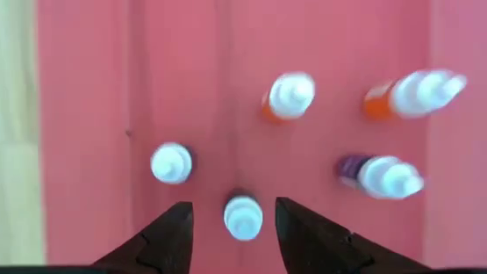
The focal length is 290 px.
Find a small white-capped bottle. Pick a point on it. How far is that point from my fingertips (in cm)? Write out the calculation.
Where the fingertips would meet: at (233, 207), depth ≈ 10.9 cm
Small white-capped bottle: at (172, 158), depth ≈ 13.0 cm
Forward = object depth - fingertip depth = 13.0 - 10.9 = 2.1 cm
Right of the fingertips ≈ -2.6 cm
Down from the fingertips ≈ -1.9 cm
Distance = sqrt(forward^2 + right^2 + down^2) = sqrt(2.1^2 + (-2.6)^2 + (-1.9)^2) = 3.8 cm
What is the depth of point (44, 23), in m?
0.17
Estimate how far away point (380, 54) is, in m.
0.16
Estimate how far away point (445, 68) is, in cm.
15.5
